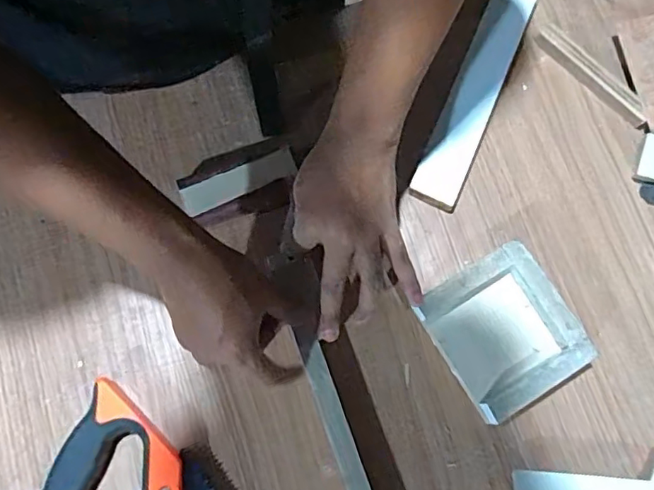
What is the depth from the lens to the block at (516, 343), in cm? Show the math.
Edge pixels: (464, 267), (548, 392)
Actual size across the view ≈ 13.2 cm
Size in the image = √((548 - 464)² + (392 - 267)²) = 151 px
Focal length ≈ 560 px
Distance from the camera = focal length × actual size / size in the image = 560 × 13.2 / 151 = 49.0 cm
